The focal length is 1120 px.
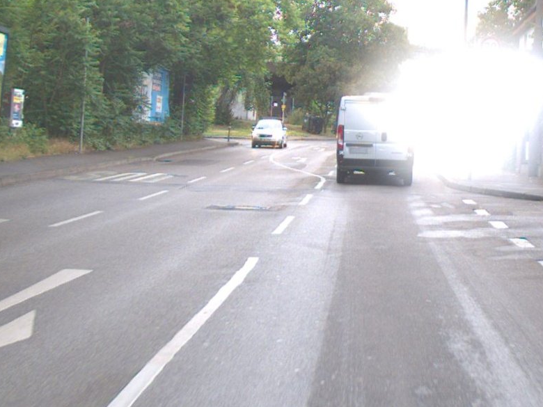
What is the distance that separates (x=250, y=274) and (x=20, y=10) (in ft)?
65.7

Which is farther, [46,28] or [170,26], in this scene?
[170,26]

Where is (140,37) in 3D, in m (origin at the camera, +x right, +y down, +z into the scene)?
(-4.84, -5.89, 42.34)

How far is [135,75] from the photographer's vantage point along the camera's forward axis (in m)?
42.7

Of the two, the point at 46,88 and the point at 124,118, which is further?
the point at 124,118

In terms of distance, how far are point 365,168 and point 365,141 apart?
0.65 m

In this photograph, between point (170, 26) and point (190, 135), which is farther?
point (190, 135)

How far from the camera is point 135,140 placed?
44.4 metres

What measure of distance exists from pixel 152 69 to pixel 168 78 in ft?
25.5

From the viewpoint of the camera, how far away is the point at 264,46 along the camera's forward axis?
51751mm

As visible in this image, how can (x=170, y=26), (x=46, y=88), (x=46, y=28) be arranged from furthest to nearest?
(x=170, y=26) > (x=46, y=88) > (x=46, y=28)

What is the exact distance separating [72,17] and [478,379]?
99.5 ft

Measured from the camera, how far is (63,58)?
3604cm

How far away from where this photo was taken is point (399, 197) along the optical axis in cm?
2587

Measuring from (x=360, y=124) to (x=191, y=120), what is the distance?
29.0 meters

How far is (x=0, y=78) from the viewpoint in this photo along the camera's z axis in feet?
101

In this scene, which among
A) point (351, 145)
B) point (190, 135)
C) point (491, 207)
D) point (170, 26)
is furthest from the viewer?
point (190, 135)

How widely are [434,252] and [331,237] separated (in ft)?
7.30

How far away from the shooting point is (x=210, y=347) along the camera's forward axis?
26.3ft

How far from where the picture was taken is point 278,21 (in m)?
54.6

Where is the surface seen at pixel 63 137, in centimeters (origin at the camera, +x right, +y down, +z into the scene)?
(-653, -203, 3646)

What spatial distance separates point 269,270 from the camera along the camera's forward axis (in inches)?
487

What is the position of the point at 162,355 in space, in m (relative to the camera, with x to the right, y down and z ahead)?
(-0.72, 0.96, 7.77)
